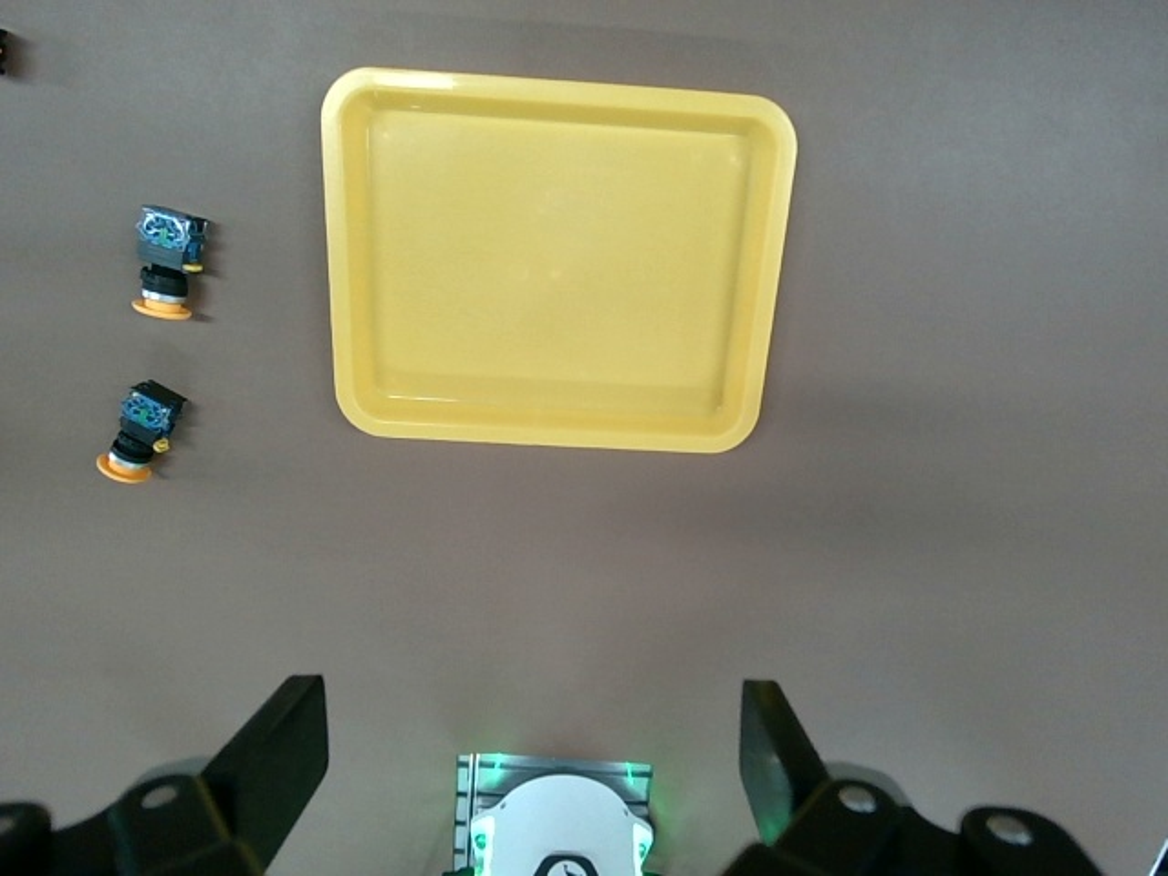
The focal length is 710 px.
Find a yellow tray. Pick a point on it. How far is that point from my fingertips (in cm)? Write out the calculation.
Where the fingertips would meet: pixel (542, 697), depth ≈ 16.4 cm
Yellow tray: pixel (557, 250), depth ≈ 54.4 cm
Forward = object depth - fingertip depth = 54.4 - 16.4 = 38.0 cm
Right of the fingertips ≈ -1.3 cm
Down from the fingertips ≈ -20.6 cm
Total distance = sqrt(forward^2 + right^2 + down^2) = sqrt(38.0^2 + (-1.3)^2 + (-20.6)^2) = 43.2 cm
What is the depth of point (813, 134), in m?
0.52
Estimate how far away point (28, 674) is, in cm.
65.6
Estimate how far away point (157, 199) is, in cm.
52.5
